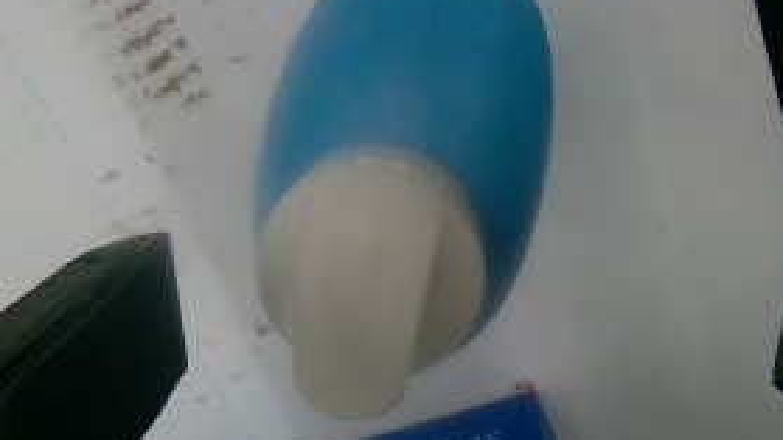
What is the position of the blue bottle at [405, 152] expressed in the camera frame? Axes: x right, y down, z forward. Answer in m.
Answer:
(-0.002, -0.008, 0.089)
